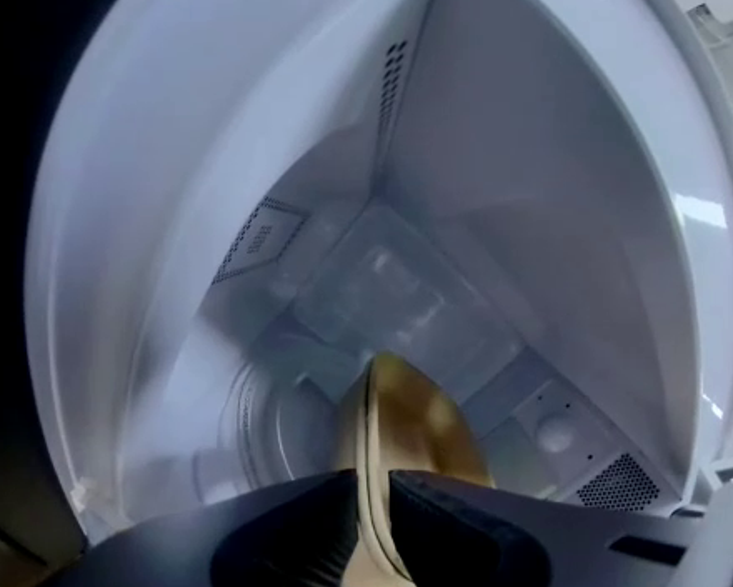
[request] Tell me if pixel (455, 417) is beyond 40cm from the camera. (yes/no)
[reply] No.
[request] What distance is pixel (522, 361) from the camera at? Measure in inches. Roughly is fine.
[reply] 12in.
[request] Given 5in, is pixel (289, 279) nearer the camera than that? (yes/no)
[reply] No.
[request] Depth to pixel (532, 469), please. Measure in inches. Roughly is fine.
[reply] 7in.
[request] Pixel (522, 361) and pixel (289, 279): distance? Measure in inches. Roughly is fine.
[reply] 12in.
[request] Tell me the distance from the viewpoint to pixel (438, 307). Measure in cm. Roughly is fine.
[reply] 31cm.
